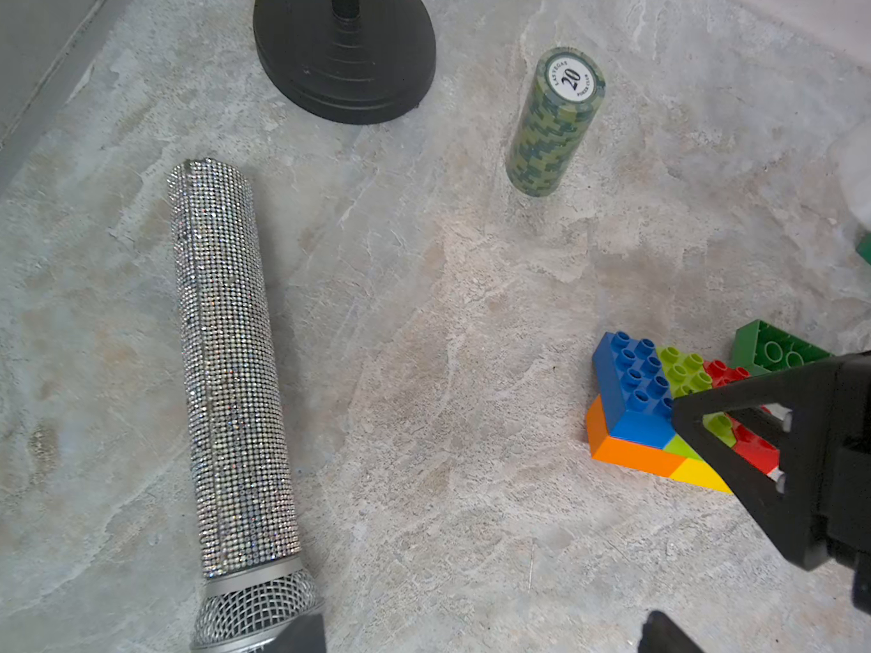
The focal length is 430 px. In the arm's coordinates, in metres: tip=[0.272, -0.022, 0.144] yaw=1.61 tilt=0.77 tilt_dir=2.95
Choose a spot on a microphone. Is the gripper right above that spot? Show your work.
Microphone: at (230, 382)
Where the gripper would land: (427, 562)
Offset right in the picture ≈ -0.091 m
Offset up in the picture ≈ 0.075 m
Picture right, in the arm's axes = (cos(yaw), sin(yaw)) = (cos(1.61), sin(1.61)) = (-0.039, 0.999)
Picture up, in the arm's axes = (-sin(yaw), cos(yaw)) = (-0.999, -0.039)
Move = offset right × picture right + offset up × picture up = -0.091 × (-0.039, 0.999) + 0.075 × (-0.999, -0.039) = (-0.071, -0.094) m
New position = tip + move = (0.272, -0.022) + (-0.071, -0.094) = (0.201, -0.116) m
Length of the move = √((-0.071)² + (-0.094)²) = 0.118 m
Lined up (within 0.02 m)? 0.118 ≥ 0.02, so no
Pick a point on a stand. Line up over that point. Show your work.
Stand: at (343, 54)
Where the gripper would land: (427, 562)
Offset right in the picture ≈ -0.061 m
Offset up in the picture ≈ 0.276 m
Picture right, in the arm's axes = (cos(yaw), sin(yaw)) = (cos(1.61), sin(1.61)) = (-0.039, 0.999)
Picture up, in the arm's axes = (-sin(yaw), cos(yaw)) = (-0.999, -0.039)
Move = offset right × picture right + offset up × picture up = -0.061 × (-0.039, 0.999) + 0.276 × (-0.999, -0.039) = (-0.273, -0.072) m
New position = tip + move = (0.272, -0.022) + (-0.273, -0.072) = (-0.001, -0.094) m
Length of the move = √((-0.273)² + (-0.072)²) = 0.282 m
Lined up already (within 0.02 m)? 0.282 ≥ 0.02, so no
